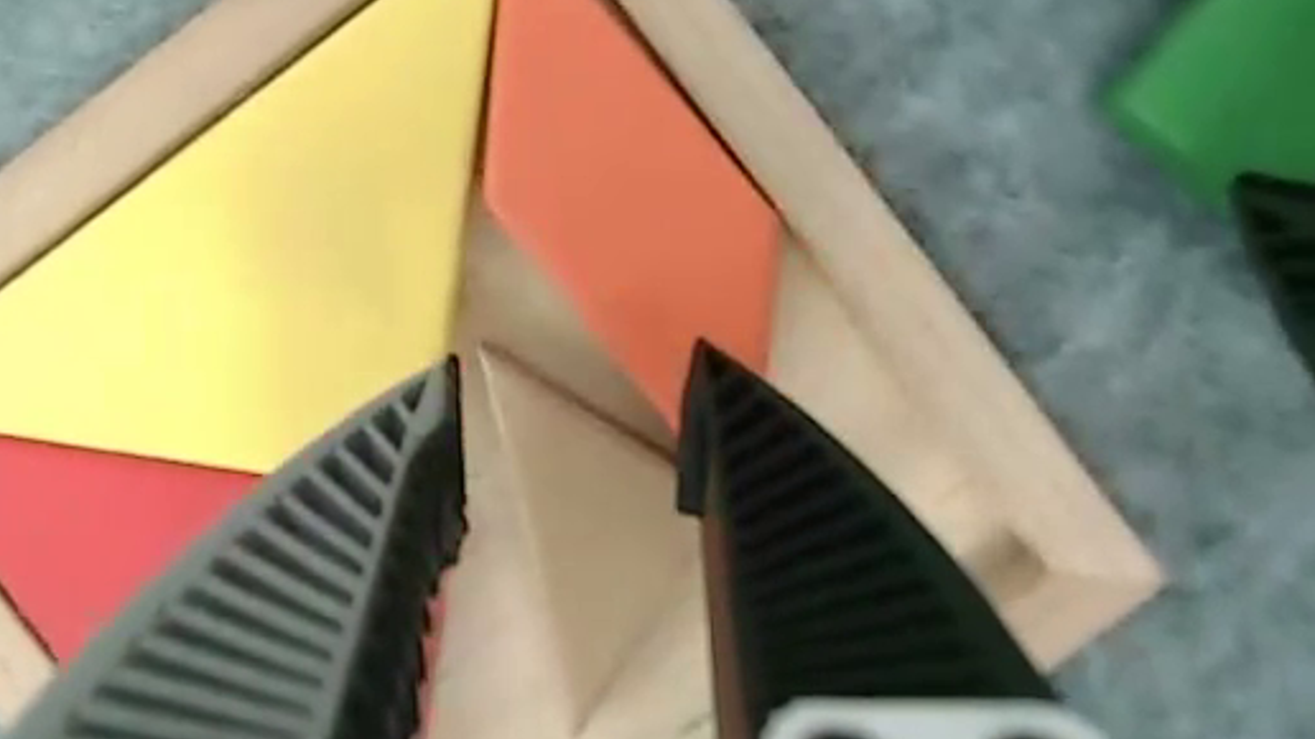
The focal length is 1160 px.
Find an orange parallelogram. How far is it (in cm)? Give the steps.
Position in the image: (628, 187)
Endpoints: (492, 41), (755, 366)
Size in pixels = sqrt((755 - 492)^2 + (366 - 41)^2) = 418 px
True size: about 4.7 cm
Distance from the camera = focal length * true size / size in pixels = 1160 * 4.7 / 418 = 13.0 cm
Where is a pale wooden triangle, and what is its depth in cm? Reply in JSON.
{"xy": [574, 544], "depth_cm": 13.2}
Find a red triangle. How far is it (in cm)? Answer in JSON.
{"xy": [54, 518], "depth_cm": 13.0}
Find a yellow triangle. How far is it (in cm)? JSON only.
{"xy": [261, 251], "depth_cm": 12.7}
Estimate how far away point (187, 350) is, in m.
0.13
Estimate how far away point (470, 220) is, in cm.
13.1
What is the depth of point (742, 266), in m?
0.13
